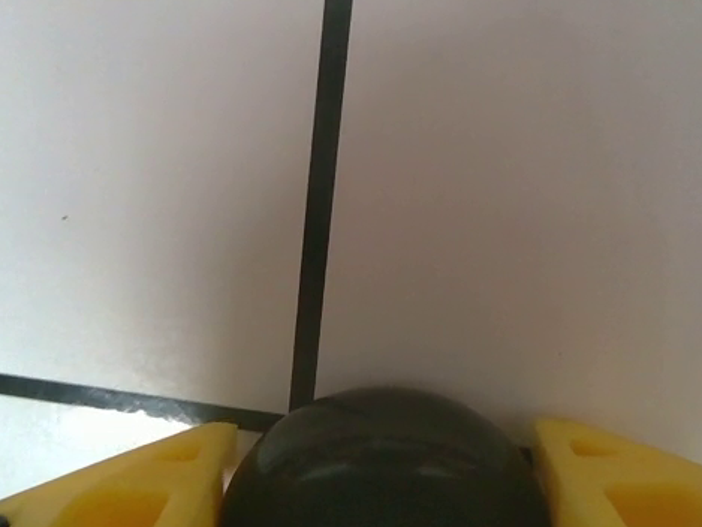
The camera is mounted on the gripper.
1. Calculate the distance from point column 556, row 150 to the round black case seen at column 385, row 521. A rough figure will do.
56 mm
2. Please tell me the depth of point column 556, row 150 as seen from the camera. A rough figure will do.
83 mm
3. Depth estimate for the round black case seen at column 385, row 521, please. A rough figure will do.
80 mm
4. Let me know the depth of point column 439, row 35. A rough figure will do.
81 mm
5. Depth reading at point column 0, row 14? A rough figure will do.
86 mm
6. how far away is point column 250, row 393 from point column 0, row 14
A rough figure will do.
69 mm
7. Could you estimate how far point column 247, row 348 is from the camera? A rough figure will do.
96 mm
